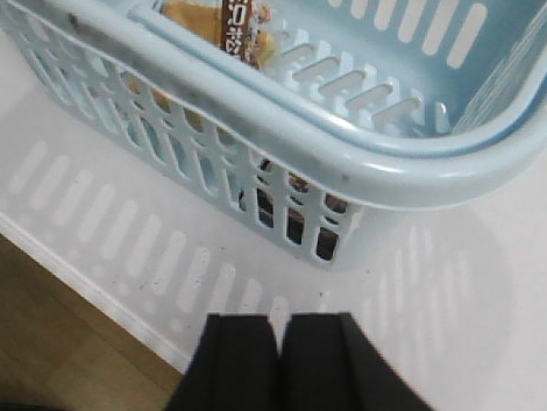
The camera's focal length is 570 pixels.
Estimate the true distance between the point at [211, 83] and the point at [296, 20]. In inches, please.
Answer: Just about 10.7 in.
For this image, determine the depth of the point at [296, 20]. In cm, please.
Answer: Close to 43.4 cm.
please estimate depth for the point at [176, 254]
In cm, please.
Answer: The point at [176, 254] sits about 35.6 cm away.
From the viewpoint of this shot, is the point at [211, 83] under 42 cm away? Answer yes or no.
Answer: yes
